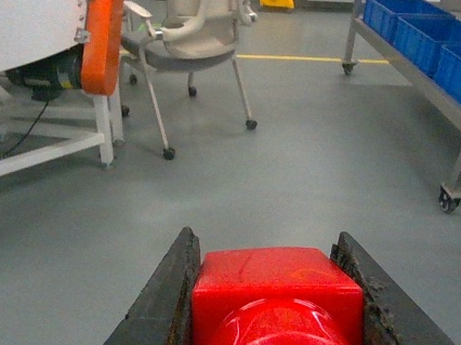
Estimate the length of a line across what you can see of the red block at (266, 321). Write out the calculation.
Physical span ≈ 3.1 cm
Edge pixels: (193, 321), (363, 321)
Span in the image = 363 − 193 = 170 px
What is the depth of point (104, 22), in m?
1.494
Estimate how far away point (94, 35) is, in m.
1.499
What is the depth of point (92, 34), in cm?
149.9
